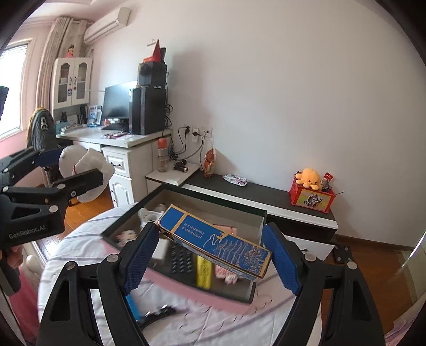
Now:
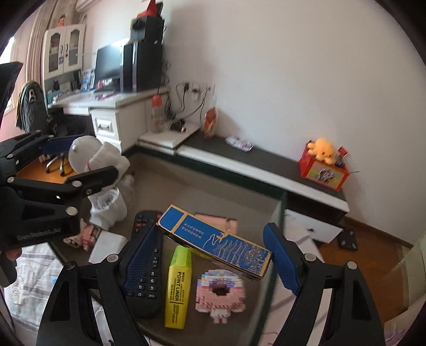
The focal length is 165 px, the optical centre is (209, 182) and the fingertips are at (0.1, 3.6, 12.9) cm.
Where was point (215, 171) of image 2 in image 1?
[215, 200]
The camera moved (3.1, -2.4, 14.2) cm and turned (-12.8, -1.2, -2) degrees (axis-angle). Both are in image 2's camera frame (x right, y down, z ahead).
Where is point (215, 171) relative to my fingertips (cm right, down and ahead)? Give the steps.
In image 1: (215, 200)
Lens distortion: too large to triangulate
Depth ~ 25.5 cm
Right of the camera ~ 0.8 cm
Down from the camera ~ -1.6 cm
From the fingertips = (right, down, depth) - fingertips = (0.8, -1.6, 25.5) - (0.1, 3.6, 12.9) = (0.7, -5.2, 12.6) cm
Between the fingers? no
